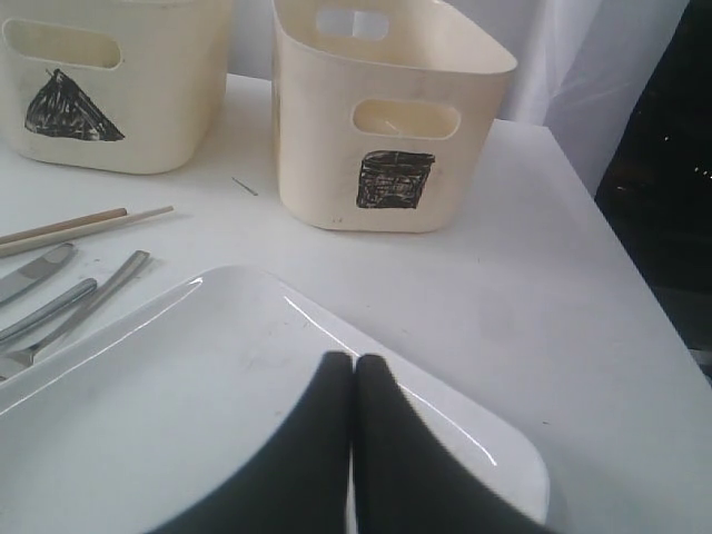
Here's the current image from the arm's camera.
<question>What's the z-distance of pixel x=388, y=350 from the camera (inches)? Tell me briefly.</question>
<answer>The range from the camera to pixel x=388, y=350 is 12.5 in.</answer>
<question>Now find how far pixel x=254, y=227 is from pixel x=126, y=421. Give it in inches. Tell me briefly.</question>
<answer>distance from pixel x=126, y=421 to pixel x=254, y=227 is roughly 7.2 in</answer>
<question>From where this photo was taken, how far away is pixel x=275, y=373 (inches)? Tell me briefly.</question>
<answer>The z-distance from the camera to pixel x=275, y=373 is 12.1 in.</answer>
